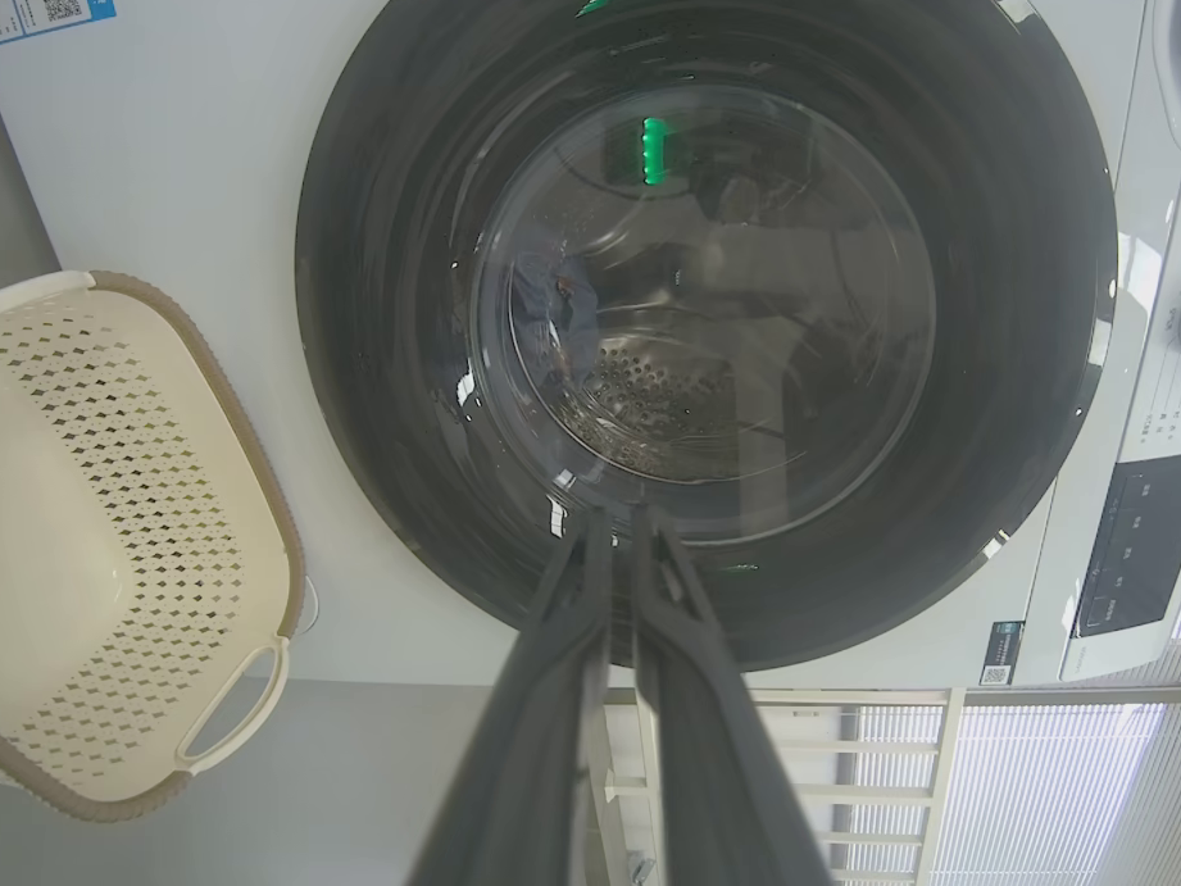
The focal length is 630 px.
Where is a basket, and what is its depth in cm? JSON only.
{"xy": [58, 550], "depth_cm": 42.3}
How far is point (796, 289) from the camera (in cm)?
38.7
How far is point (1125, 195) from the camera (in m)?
0.344
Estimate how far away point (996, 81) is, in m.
0.308
